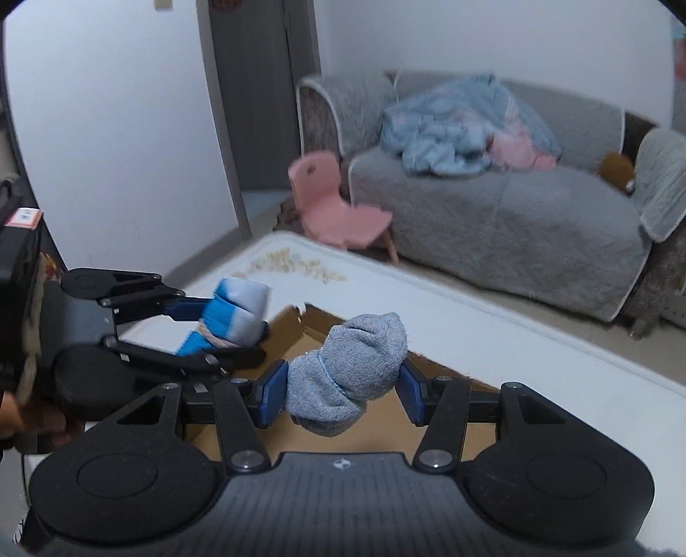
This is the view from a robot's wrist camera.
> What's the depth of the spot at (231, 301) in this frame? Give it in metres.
0.211 metres
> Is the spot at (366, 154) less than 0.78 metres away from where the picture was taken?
no
